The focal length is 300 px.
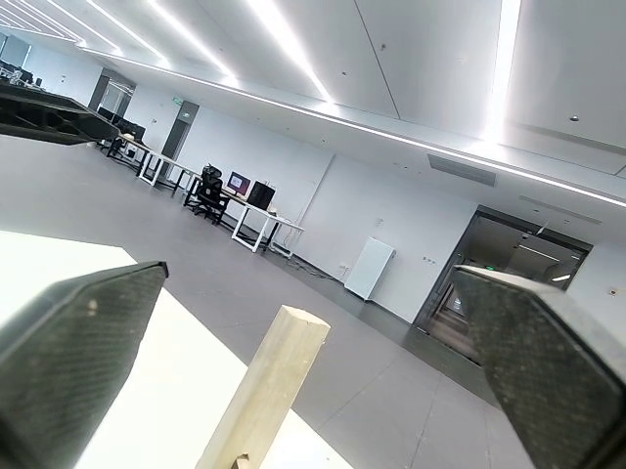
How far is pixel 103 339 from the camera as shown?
0.208ft

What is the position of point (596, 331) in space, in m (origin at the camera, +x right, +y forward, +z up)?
(0.051, 0.053, -0.014)

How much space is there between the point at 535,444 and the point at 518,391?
10 mm

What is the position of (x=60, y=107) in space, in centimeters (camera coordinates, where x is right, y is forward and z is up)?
(-16.4, 19.2, 9.4)

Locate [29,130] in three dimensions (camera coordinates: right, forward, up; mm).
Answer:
(-178, 186, 77)

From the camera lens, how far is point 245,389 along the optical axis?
0.178 metres

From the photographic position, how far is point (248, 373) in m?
0.183

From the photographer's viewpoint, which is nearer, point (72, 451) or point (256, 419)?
point (72, 451)

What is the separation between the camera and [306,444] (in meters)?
0.426

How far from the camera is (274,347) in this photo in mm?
180

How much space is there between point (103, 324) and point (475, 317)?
9.2cm

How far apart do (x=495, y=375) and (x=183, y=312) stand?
62.2 cm

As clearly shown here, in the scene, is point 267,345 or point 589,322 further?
point 267,345

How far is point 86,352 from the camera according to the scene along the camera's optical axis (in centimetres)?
5.9

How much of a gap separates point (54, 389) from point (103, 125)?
230mm

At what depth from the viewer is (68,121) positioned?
0.650ft

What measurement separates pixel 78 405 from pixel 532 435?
0.092 meters

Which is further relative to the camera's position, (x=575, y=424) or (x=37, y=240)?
(x=37, y=240)

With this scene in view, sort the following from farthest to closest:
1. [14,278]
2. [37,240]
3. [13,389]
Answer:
[37,240] → [14,278] → [13,389]

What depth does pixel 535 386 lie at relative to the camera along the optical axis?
0.061 meters

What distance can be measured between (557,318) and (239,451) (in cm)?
18.5

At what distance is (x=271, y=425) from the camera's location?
0.186 meters

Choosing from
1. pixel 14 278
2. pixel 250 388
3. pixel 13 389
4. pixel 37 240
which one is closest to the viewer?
pixel 13 389
